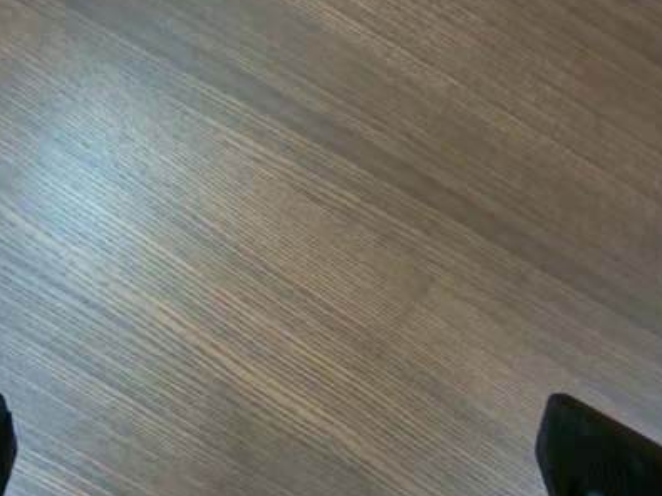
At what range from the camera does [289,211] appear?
27.7cm

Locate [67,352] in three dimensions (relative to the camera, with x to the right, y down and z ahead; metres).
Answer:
(-0.126, 0.050, 0.250)

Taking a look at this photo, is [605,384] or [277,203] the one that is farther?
[605,384]

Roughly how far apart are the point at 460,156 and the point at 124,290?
0.187m

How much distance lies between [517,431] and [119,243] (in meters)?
0.222

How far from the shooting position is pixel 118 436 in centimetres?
25.2

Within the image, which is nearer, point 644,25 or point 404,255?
point 404,255

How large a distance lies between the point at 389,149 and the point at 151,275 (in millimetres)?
138

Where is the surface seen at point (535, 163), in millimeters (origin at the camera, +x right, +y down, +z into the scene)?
(110, -46, 305)

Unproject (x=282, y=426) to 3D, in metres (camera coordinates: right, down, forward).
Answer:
(-0.024, 0.087, 0.267)

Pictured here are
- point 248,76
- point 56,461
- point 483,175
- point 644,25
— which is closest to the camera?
point 56,461

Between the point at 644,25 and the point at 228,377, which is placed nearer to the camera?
the point at 228,377

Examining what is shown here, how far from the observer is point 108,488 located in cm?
24.9

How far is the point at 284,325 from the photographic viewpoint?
10.68 inches

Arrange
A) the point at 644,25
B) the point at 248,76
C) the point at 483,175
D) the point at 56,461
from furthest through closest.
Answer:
the point at 644,25 → the point at 483,175 → the point at 248,76 → the point at 56,461

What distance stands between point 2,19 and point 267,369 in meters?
0.222

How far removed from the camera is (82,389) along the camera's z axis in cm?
25.0

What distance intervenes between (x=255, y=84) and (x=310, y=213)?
7.4 cm

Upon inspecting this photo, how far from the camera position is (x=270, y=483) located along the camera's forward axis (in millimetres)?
264

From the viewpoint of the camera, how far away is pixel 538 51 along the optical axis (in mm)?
312

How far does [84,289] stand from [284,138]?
4.90 inches

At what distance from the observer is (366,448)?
0.275 metres

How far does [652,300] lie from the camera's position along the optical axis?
1.023ft
